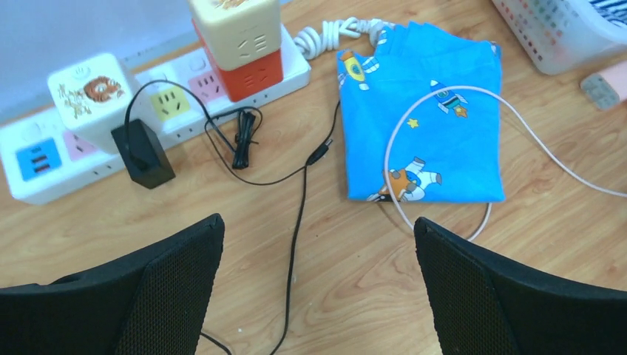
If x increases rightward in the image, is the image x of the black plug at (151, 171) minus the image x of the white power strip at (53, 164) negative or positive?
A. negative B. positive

B.

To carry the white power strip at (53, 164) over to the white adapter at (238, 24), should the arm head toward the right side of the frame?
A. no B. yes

B.

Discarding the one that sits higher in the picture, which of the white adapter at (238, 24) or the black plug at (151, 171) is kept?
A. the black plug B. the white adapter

A.

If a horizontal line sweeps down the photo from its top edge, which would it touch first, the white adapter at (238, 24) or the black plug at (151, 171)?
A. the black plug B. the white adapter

B.

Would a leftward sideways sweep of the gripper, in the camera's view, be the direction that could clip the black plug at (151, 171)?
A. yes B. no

A.

